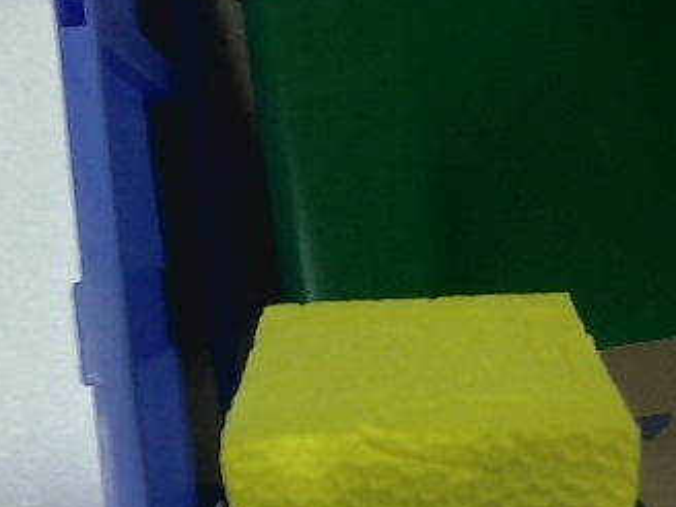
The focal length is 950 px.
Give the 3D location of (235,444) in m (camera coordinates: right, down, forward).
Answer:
(-0.015, 0.027, 0.138)

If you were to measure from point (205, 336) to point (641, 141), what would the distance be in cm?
18.8

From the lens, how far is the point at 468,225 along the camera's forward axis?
0.345 meters

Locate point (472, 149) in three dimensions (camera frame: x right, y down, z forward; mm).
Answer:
(49, -38, 345)

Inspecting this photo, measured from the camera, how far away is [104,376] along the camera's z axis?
278mm

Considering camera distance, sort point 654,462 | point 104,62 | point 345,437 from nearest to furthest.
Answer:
point 345,437 → point 104,62 → point 654,462

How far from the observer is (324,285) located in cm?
34.6

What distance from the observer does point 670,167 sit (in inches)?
13.52

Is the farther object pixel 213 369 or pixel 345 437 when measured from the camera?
pixel 213 369

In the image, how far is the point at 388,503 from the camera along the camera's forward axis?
142mm

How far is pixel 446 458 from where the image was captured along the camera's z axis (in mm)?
140

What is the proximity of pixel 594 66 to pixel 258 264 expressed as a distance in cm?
15.3

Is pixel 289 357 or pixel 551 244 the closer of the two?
pixel 289 357

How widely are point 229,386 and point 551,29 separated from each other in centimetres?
19.0

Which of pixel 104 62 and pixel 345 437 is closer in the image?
pixel 345 437

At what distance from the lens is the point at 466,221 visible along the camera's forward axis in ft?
1.130

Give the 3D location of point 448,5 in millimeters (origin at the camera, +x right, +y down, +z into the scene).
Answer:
(40, -91, 345)

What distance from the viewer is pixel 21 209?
38.0 centimetres

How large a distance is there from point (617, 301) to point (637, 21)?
10.3 cm

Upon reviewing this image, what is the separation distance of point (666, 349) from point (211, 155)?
200 millimetres

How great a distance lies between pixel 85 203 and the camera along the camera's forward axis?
28.6 centimetres

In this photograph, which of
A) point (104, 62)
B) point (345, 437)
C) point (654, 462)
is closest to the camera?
point (345, 437)

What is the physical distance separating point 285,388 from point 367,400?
0.014 m
